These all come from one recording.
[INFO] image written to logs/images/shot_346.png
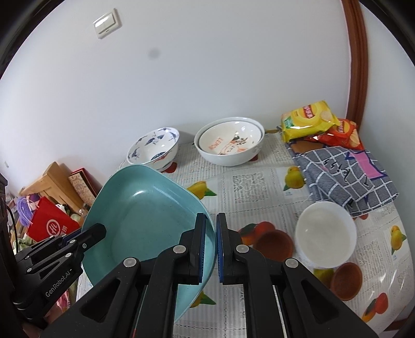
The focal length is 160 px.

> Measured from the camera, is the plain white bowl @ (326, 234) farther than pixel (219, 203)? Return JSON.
{"value": false}
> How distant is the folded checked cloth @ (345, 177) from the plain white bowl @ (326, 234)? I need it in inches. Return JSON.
{"value_in": 6.0}
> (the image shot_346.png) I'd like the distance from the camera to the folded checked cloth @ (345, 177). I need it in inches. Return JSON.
{"value_in": 11.0}
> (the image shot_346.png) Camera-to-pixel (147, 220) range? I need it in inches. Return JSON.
{"value_in": 6.0}
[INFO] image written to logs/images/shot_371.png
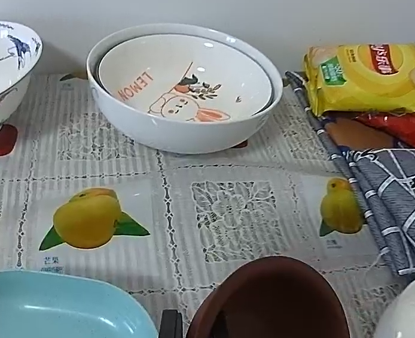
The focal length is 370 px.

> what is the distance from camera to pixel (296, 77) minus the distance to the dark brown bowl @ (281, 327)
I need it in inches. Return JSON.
{"value_in": 14.6}
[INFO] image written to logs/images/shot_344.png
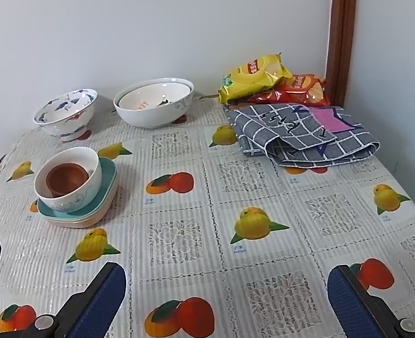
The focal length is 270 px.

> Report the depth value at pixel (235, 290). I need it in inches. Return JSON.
{"value_in": 12.1}
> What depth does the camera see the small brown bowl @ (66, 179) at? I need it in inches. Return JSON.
{"value_in": 16.1}
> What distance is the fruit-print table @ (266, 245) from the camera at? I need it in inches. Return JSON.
{"value_in": 13.9}
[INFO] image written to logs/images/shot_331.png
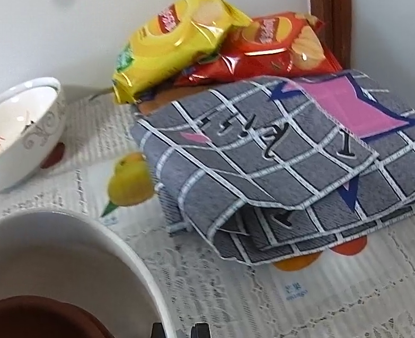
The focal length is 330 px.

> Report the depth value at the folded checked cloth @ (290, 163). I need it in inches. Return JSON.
{"value_in": 10.4}
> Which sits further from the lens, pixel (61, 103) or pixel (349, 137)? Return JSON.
{"value": "pixel (61, 103)"}
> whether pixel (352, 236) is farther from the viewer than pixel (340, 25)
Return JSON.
{"value": false}
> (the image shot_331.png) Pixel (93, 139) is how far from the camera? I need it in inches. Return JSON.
{"value_in": 15.1}
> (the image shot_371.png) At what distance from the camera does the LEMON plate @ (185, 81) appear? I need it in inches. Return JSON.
{"value_in": 16.9}
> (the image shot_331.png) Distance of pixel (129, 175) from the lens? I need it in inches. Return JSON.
{"value_in": 12.6}
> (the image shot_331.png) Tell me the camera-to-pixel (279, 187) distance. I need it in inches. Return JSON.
{"value_in": 9.5}
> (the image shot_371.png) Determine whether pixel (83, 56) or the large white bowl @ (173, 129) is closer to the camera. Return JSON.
{"value": "large white bowl @ (173, 129)"}
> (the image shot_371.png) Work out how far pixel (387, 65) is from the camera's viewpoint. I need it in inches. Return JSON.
{"value_in": 16.2}
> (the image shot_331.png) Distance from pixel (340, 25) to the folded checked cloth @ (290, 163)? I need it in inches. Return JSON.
{"value_in": 15.3}
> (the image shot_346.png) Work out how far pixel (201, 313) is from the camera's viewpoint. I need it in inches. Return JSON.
{"value_in": 8.0}
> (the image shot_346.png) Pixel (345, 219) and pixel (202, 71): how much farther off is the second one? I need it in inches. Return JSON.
{"value_in": 7.6}
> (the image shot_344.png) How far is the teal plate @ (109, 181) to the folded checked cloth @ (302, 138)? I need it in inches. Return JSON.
{"value_in": 14.0}
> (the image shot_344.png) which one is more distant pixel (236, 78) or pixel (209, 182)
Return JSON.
{"value": "pixel (236, 78)"}
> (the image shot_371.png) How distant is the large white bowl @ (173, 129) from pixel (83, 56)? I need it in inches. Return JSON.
{"value_in": 8.4}
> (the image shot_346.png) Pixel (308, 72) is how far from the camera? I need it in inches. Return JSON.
{"value_in": 14.5}
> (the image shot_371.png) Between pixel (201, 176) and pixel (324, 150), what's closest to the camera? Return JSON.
{"value": "pixel (201, 176)"}
